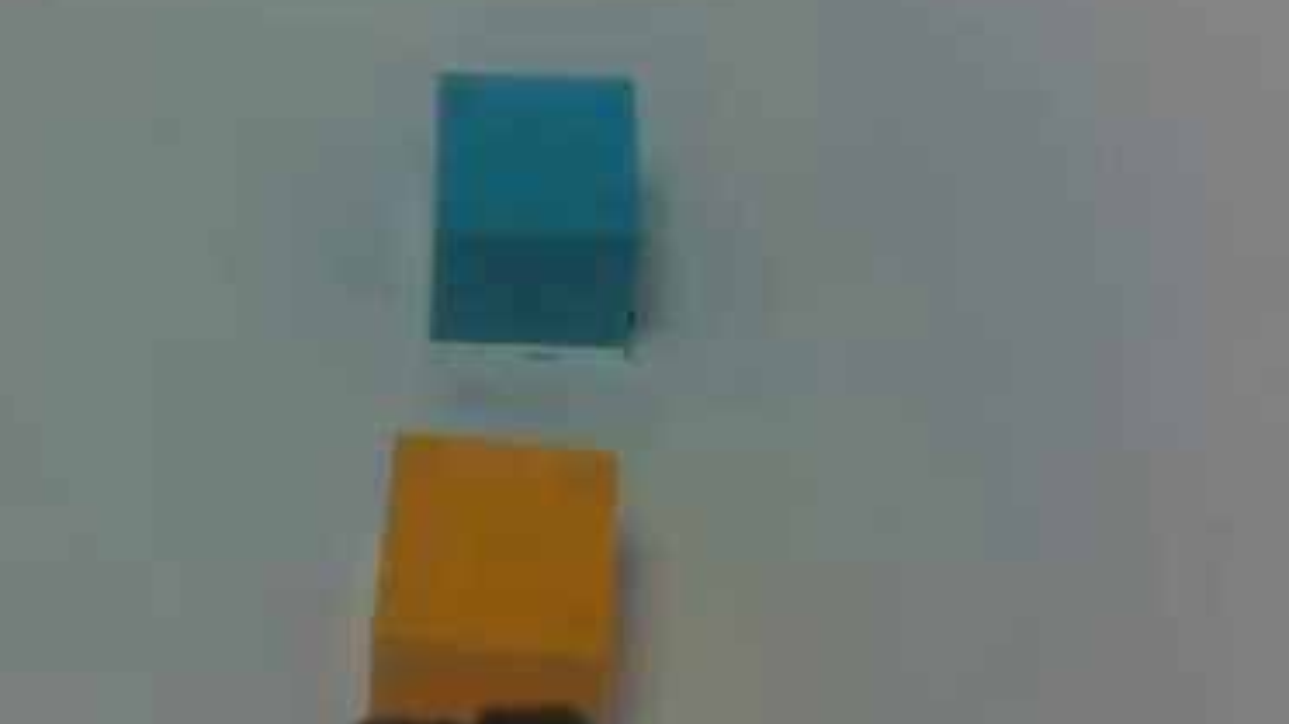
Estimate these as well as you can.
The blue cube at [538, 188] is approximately 0.04 m in width.
